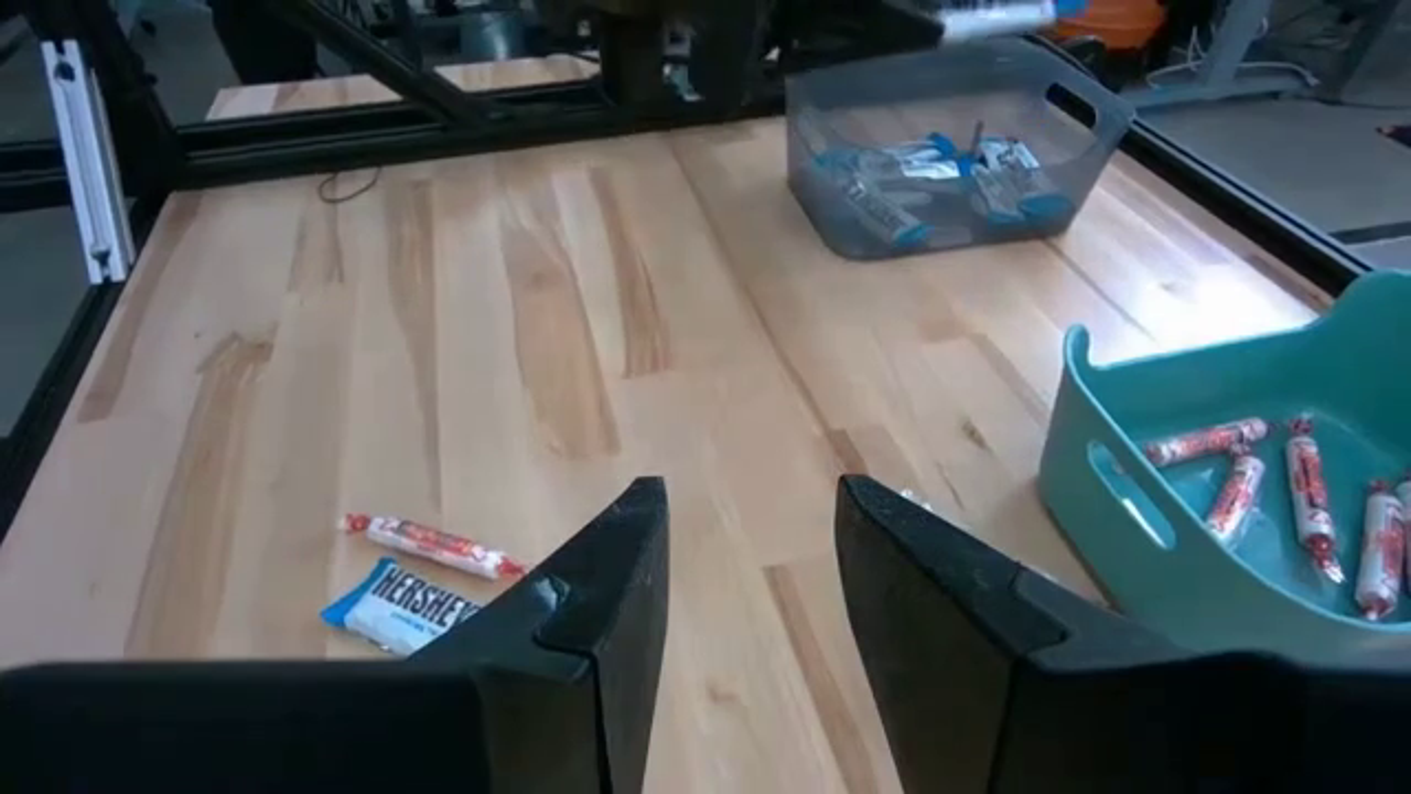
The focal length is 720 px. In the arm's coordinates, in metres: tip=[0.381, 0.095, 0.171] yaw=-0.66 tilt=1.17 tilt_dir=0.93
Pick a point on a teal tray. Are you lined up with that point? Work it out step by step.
Teal tray: pixel (1242, 596)
Spot straight below the gripper: below the picture
Offset right in the picture ≈ 0.155 m
Offset up in the picture ≈ 0.052 m
Picture right, in the arm's axes = (cos(yaw), sin(yaw)) = (cos(-0.66), sin(-0.66)) = (0.790, -0.613)
Picture up, in the arm's axes = (-sin(yaw), cos(yaw)) = (0.613, 0.790)
Move = offset right × picture right + offset up × picture up = 0.155 × (0.790, -0.613) + 0.052 × (0.613, 0.790) = (0.154, -0.054) m
Target = tip + move = (0.381, 0.095) + (0.154, -0.054) = (0.535, 0.041) m
Distance to move = √(0.154² + (-0.054)²) = 0.163 m
Lined up (within 0.02 m)? 0.163 ≥ 0.02, so no
